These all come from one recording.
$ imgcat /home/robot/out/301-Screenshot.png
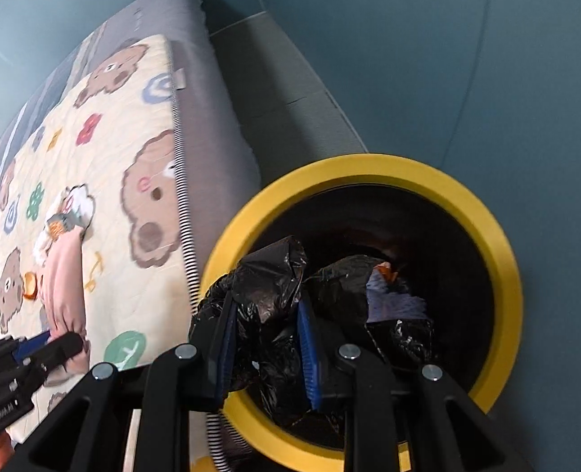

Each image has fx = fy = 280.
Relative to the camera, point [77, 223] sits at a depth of twelve inches.
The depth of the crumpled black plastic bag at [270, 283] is four inches.
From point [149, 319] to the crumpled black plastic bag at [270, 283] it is nine inches.
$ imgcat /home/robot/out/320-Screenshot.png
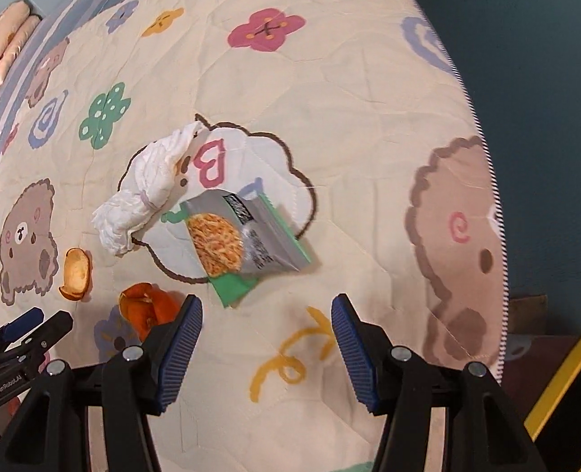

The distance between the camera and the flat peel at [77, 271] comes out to nine inches.
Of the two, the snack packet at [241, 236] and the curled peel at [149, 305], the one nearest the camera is the snack packet.
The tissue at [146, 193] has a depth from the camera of eight inches.
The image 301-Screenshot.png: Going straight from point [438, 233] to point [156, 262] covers twelve inches.
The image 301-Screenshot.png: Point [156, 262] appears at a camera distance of eleven inches.
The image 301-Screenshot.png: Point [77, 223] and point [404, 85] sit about twenty-two inches from each other.
